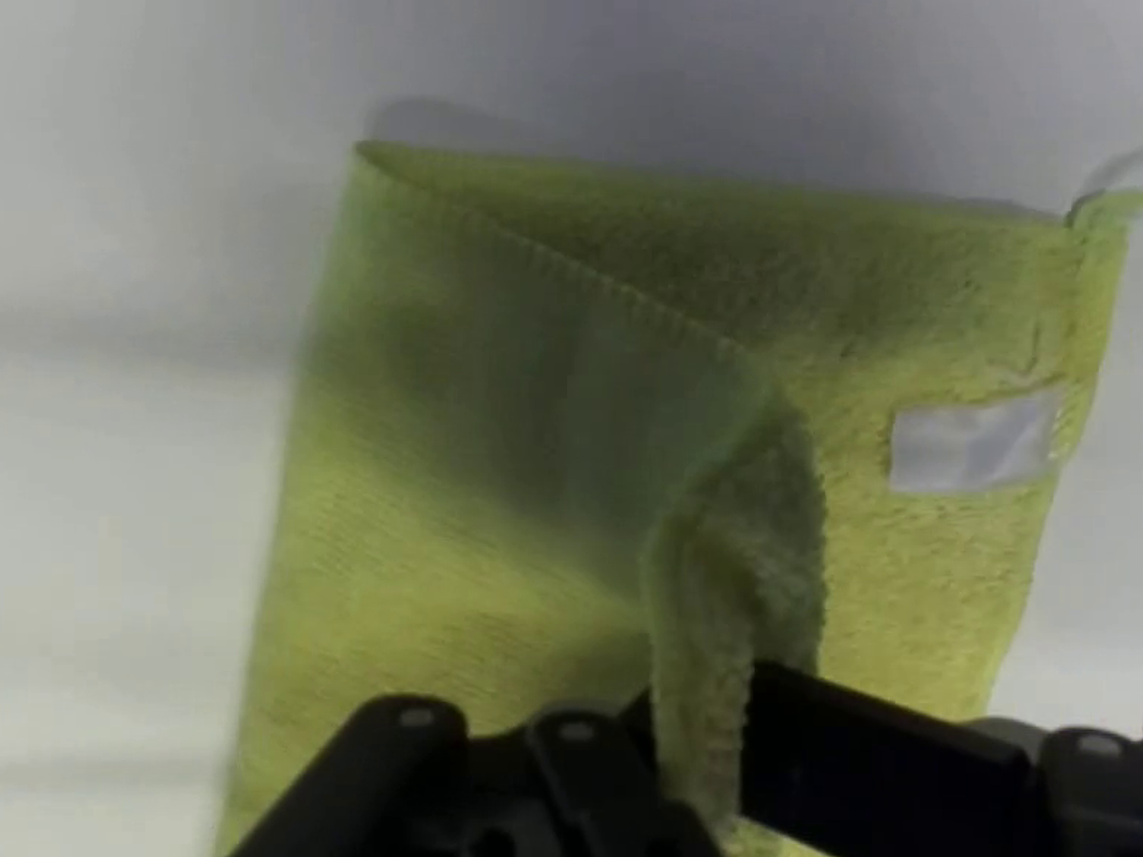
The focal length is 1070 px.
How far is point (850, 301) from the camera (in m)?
0.200
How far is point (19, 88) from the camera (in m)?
0.169
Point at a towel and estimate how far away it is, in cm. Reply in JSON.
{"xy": [633, 361], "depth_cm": 18.9}
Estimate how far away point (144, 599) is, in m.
0.204
